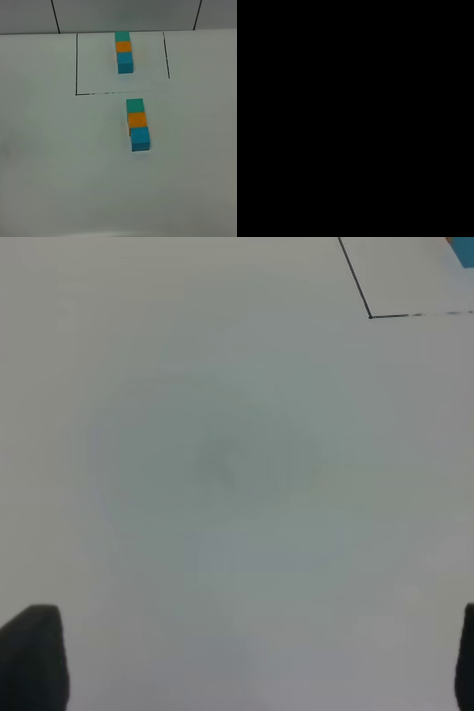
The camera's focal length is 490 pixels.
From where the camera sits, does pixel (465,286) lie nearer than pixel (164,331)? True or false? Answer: False
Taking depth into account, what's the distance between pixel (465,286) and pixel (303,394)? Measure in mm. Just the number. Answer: 225
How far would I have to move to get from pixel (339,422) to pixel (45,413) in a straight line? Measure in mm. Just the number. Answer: 208
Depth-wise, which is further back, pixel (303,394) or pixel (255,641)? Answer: pixel (303,394)
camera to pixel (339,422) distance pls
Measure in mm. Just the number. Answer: 351
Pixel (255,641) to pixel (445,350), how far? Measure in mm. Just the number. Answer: 285
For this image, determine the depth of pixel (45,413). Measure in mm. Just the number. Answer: 343
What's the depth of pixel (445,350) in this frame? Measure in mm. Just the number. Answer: 399
